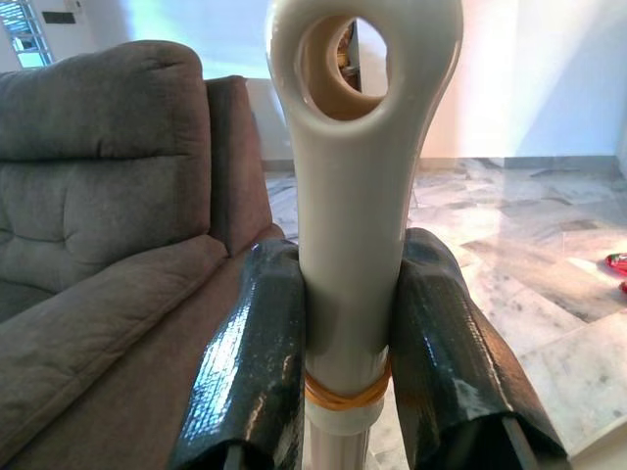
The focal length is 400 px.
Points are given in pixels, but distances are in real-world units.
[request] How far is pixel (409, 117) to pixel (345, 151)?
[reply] Roughly 11 mm.
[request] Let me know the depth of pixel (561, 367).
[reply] Roughly 1077 mm.
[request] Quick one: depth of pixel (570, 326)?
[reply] Roughly 1206 mm.
